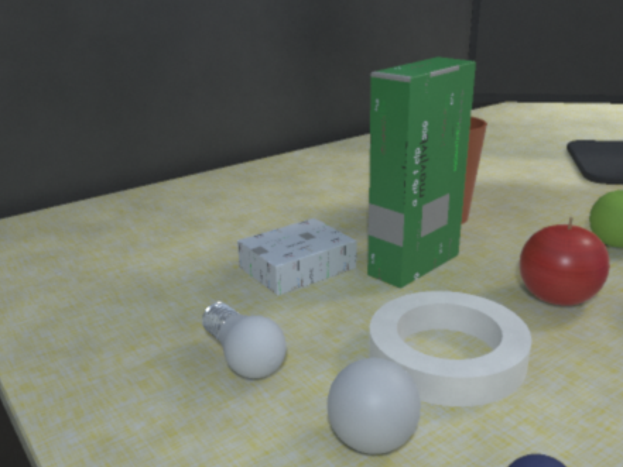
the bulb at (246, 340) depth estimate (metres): 0.44
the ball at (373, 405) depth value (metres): 0.36
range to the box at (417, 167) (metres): 0.54
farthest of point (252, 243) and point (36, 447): point (252, 243)
